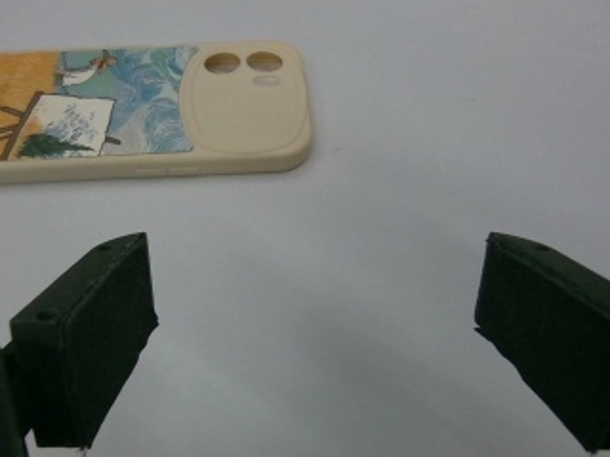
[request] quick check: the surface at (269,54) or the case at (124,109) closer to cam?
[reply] case at (124,109)
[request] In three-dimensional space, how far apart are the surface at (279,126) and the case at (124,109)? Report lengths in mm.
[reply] 72
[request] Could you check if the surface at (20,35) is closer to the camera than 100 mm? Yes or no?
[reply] No.
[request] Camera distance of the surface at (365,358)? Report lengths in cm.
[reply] 14.8
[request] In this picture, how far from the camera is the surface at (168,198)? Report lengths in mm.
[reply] 177
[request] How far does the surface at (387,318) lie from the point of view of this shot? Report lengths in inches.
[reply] 6.2
